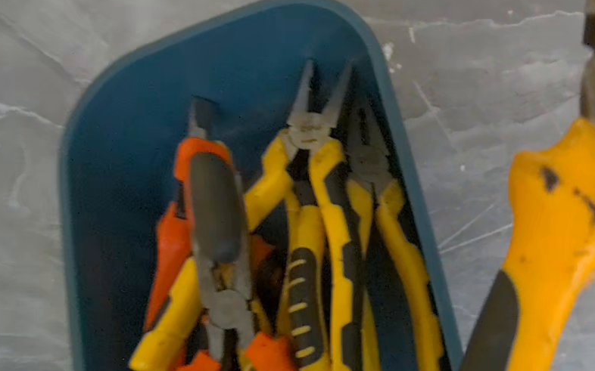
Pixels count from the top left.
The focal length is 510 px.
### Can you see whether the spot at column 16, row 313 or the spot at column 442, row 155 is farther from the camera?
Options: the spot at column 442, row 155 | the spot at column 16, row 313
the spot at column 16, row 313

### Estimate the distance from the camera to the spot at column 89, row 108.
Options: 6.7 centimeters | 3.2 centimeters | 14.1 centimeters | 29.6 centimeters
29.6 centimeters

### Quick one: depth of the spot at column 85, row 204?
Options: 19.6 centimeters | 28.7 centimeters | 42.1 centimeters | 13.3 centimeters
28.7 centimeters

